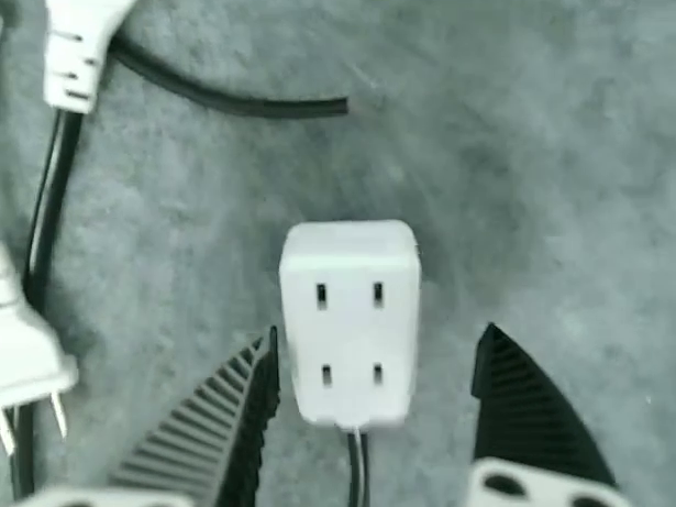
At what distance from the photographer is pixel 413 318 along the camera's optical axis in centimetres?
11.4

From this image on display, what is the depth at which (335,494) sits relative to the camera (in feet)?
0.520

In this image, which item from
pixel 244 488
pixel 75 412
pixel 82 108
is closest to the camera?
pixel 244 488

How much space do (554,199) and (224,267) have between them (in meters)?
0.083

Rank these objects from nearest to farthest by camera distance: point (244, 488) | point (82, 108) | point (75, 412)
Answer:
point (244, 488), point (82, 108), point (75, 412)

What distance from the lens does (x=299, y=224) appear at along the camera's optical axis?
118 millimetres

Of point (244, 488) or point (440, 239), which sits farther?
point (440, 239)

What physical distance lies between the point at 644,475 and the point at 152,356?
15.6cm

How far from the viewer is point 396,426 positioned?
149 mm

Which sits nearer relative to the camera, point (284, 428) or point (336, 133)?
point (336, 133)

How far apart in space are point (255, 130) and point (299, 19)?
0.083ft

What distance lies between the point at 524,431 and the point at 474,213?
0.189 ft

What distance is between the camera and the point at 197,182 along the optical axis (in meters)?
0.118

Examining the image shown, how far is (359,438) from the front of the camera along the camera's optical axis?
146mm

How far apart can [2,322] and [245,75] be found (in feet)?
0.268

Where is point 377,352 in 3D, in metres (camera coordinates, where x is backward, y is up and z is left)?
(-0.117, -0.023, -0.009)

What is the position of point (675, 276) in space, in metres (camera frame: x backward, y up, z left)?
(-0.132, -0.006, -0.087)

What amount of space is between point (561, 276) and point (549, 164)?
31 millimetres

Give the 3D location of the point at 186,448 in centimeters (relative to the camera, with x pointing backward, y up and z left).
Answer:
(-8.1, -3.2, 2.5)

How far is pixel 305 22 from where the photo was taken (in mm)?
105

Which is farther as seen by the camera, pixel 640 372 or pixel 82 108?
pixel 640 372

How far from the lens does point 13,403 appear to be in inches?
5.01

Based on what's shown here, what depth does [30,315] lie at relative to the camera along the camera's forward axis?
4.79 inches
